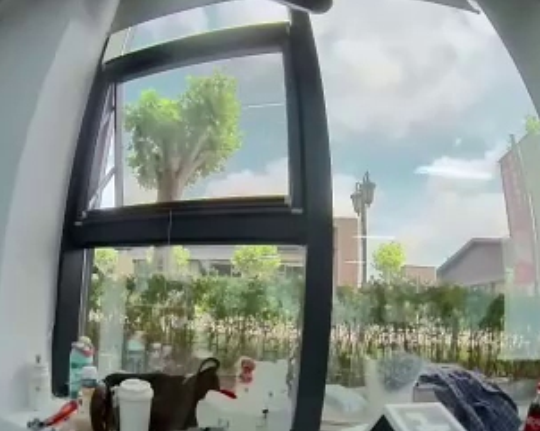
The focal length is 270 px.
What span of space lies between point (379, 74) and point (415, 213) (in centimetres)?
51.4

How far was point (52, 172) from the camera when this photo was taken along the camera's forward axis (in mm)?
808

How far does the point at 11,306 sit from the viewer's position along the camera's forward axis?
0.544 metres

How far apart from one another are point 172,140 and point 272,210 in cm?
50.8

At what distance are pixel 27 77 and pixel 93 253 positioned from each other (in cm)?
79.6

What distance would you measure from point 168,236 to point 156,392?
1.624 feet

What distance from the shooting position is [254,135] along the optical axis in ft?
3.260

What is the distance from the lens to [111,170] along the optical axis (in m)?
1.078

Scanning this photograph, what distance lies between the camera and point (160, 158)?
3.319 feet

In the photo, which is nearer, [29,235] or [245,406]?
[245,406]

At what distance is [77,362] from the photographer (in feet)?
1.913

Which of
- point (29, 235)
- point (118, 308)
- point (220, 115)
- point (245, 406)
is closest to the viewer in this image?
point (245, 406)

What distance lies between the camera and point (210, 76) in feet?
3.644

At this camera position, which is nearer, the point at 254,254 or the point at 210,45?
the point at 254,254

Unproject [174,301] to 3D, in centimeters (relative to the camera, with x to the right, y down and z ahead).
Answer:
(-33.3, 29.7, 87.0)

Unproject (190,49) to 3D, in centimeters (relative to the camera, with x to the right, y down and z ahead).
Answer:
(-30.6, -75.2, 113.3)

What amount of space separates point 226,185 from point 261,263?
11.68 inches

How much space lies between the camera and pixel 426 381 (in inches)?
23.31

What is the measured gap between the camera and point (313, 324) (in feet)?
2.283

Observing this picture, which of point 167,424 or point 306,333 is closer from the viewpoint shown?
point 167,424

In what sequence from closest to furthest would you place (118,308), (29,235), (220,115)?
(29,235)
(118,308)
(220,115)

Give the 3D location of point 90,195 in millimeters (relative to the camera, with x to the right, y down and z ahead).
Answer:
(-708, -116, 949)

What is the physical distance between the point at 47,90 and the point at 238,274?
39.11 inches
